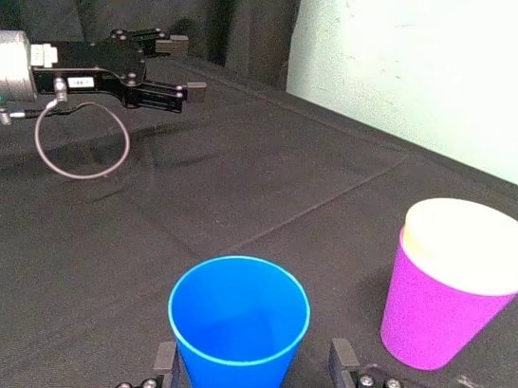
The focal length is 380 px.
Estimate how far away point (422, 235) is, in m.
0.19
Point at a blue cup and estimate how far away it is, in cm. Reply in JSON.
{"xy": [238, 310], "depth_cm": 21.0}
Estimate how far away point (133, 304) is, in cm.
27.4
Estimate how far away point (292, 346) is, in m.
0.15
